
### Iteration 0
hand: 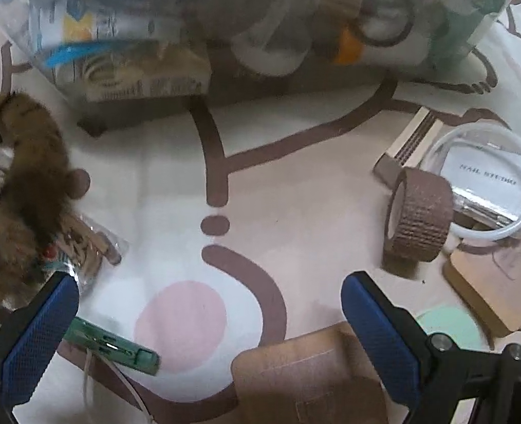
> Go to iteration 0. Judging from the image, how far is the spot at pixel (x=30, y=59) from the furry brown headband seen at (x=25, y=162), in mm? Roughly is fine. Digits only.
61

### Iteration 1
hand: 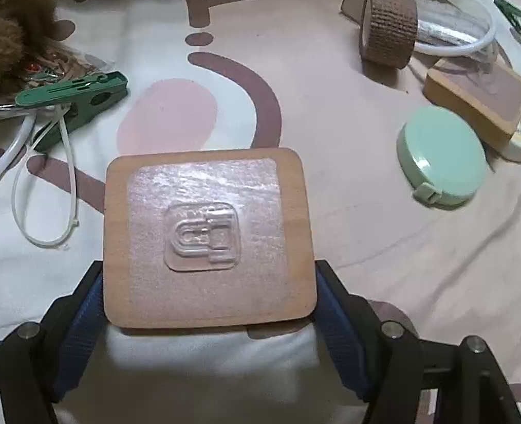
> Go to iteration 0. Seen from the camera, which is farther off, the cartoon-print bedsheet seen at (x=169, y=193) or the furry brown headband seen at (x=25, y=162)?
cartoon-print bedsheet
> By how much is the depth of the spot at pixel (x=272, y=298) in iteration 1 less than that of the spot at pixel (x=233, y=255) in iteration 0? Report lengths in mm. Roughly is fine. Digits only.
53

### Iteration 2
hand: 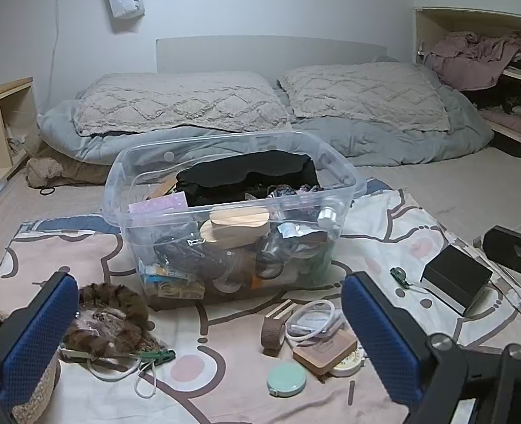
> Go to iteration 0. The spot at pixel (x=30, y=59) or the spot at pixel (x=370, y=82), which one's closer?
spot at pixel (x=30, y=59)
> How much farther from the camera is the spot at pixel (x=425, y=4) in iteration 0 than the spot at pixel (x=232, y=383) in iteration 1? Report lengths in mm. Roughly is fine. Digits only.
40
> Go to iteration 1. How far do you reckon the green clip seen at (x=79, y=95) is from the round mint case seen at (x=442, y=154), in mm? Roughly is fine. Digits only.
163
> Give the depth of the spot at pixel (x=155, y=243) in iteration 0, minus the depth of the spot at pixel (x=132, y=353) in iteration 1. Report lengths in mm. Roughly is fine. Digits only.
58
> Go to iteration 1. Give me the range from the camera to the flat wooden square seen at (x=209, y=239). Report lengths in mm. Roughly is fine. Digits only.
104
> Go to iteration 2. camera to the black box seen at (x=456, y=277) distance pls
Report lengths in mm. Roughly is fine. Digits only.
471
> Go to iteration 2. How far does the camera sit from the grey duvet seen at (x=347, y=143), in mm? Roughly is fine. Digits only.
1007
